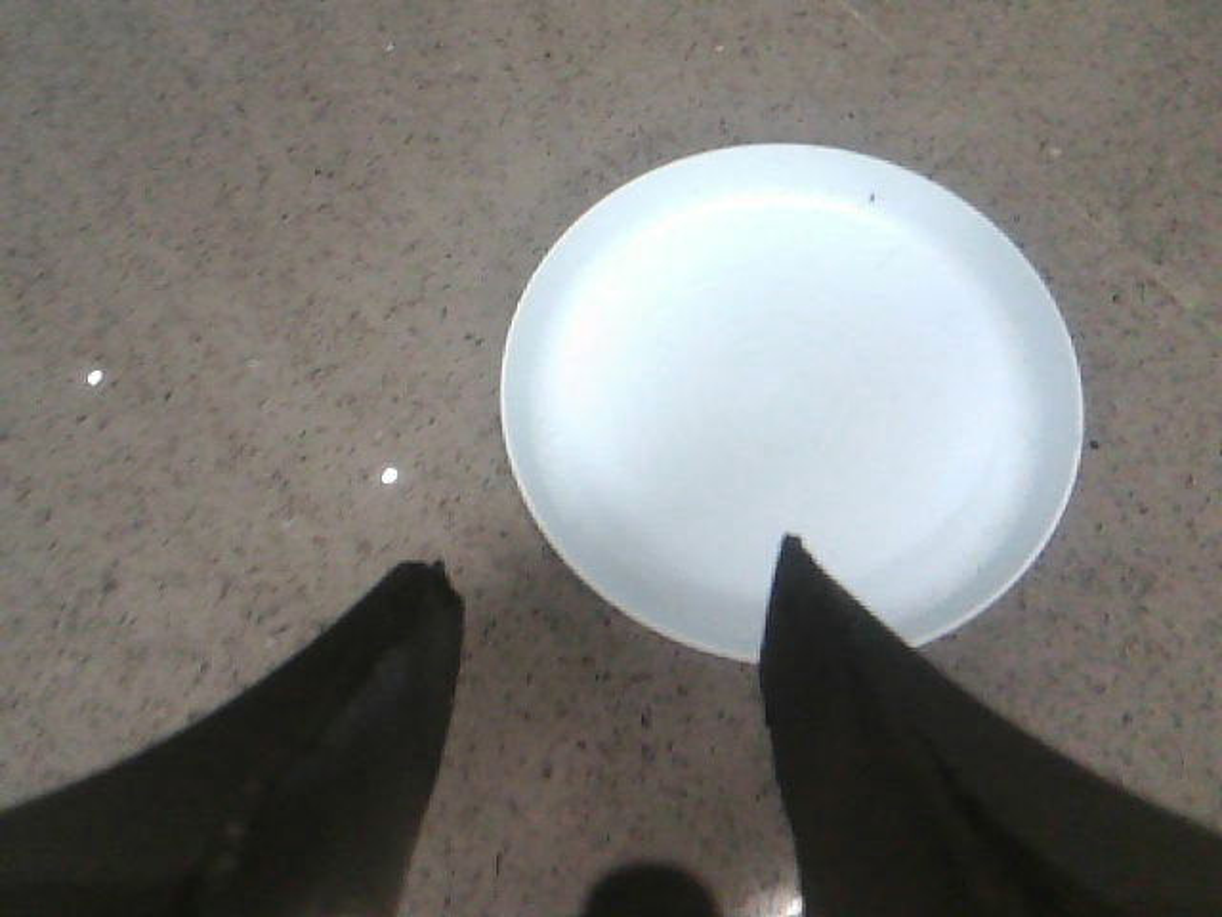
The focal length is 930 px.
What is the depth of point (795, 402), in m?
0.32
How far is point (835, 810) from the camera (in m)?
0.10
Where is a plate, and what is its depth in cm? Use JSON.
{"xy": [778, 339], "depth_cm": 32.7}
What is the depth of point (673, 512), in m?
0.31
